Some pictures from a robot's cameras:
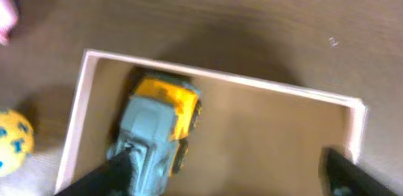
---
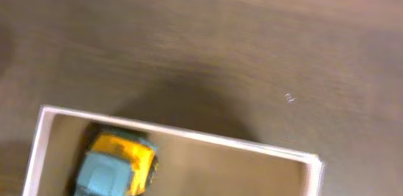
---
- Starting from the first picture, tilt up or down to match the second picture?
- up
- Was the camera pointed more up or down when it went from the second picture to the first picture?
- down
